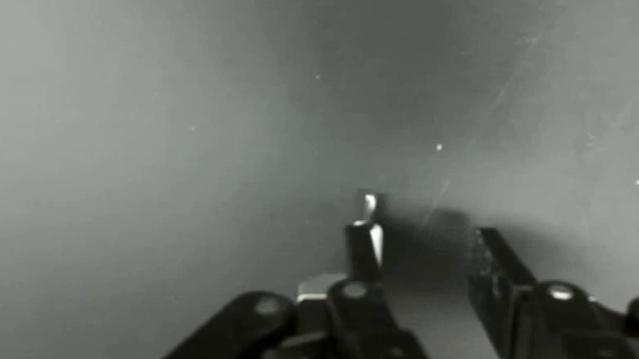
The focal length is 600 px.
Along the viewing direction, how far away is pixel 463,67?
Answer: 18.3 cm
Checking: how far is pixel 411,154 from my camera right now?
Answer: 18.8 cm
From the camera, how far is pixel 48,345?
Answer: 20.6 cm
I need to know if pixel 210,272 is closer than 40 cm to the camera.
Answer: Yes
Estimate the camera's range to pixel 550,70.
Answer: 18.1 cm
